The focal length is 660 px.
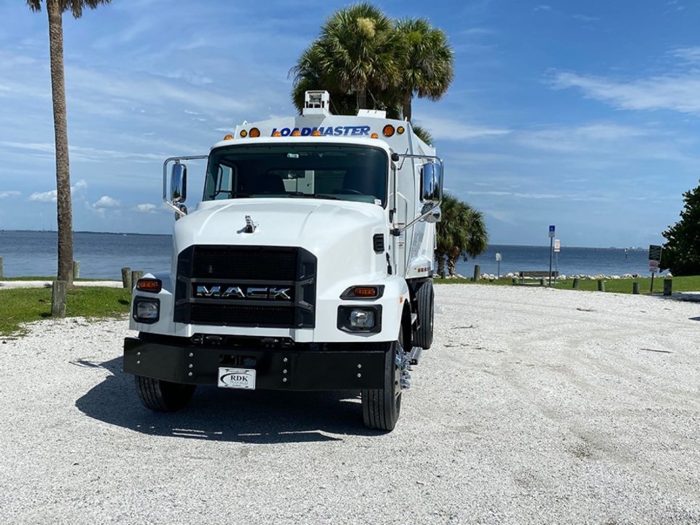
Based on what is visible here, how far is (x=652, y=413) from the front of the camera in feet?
22.1

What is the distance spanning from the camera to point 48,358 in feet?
29.4

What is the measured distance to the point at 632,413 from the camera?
21.9 ft

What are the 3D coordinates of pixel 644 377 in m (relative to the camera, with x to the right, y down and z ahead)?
(3.77, 1.47, 8.62)

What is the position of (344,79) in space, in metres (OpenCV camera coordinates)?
(-0.19, -6.25, 22.64)

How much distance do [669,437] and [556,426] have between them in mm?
922

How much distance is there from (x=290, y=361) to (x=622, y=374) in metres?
5.48

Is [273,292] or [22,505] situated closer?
[22,505]

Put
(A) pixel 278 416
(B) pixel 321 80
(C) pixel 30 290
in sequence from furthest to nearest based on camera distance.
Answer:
(B) pixel 321 80
(C) pixel 30 290
(A) pixel 278 416

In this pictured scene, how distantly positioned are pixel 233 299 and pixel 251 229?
579 millimetres

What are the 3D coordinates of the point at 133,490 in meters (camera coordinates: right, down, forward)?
(-1.40, 1.48, 4.27)

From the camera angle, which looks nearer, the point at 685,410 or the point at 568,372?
the point at 685,410

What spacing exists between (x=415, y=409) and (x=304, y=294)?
84.5 inches

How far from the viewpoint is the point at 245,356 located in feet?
17.2

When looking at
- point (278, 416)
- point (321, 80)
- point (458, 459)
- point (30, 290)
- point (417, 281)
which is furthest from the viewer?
point (321, 80)

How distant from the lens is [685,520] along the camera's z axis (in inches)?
158

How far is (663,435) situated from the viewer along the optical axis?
5899 millimetres

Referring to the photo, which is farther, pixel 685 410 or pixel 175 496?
pixel 685 410

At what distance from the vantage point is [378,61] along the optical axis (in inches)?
896

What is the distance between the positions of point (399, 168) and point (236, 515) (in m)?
4.11

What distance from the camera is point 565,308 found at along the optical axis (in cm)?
1760

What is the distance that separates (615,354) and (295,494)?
7.61m

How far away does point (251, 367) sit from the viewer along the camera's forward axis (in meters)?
5.24
